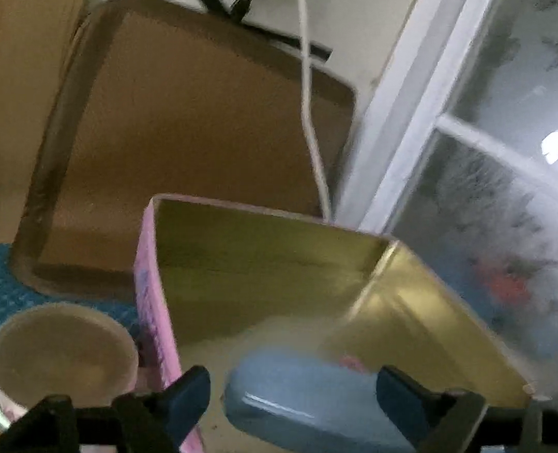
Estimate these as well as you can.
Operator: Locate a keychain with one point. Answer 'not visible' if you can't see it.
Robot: not visible
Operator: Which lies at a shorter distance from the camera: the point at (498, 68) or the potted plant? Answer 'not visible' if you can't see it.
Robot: not visible
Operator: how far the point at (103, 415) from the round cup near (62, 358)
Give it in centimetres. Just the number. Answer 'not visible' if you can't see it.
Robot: 11
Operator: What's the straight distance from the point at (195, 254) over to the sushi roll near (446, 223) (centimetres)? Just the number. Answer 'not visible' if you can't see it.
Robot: not visible
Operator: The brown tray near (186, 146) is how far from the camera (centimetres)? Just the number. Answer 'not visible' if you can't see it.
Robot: 39
